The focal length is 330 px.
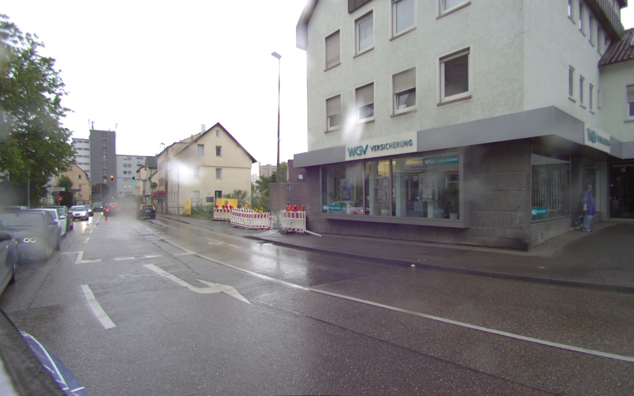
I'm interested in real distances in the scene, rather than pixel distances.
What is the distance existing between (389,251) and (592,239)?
5816 mm

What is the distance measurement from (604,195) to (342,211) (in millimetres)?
11298

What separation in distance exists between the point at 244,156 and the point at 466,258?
3832cm

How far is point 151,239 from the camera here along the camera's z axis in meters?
15.8

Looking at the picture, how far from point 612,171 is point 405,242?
34.6ft

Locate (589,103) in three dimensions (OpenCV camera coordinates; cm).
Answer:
(1105, -361, 1311)

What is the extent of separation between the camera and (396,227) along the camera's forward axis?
1203 centimetres

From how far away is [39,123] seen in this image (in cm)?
2330

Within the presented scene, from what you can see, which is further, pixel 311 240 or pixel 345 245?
pixel 311 240

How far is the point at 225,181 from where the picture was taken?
43.7m

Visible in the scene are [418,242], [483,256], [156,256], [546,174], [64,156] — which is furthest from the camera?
[64,156]

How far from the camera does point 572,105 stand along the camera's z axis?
11573mm

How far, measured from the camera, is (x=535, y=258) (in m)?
8.10

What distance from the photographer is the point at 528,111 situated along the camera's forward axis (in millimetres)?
8168

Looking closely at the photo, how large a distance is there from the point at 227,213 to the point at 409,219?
63.4 ft

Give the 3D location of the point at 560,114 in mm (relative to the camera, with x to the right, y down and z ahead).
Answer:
(5963, -1935, 7917)

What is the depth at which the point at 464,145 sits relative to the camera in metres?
9.44

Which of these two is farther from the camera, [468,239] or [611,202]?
[611,202]

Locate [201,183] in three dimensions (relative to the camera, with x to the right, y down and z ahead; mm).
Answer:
(-14116, -1628, 42010)

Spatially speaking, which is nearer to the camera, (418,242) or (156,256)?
(156,256)

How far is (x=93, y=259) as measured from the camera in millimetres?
9617

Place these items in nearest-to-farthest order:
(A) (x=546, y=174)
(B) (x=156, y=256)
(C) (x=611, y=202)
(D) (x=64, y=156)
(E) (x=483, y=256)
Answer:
(E) (x=483, y=256), (B) (x=156, y=256), (A) (x=546, y=174), (C) (x=611, y=202), (D) (x=64, y=156)

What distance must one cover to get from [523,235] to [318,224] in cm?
863
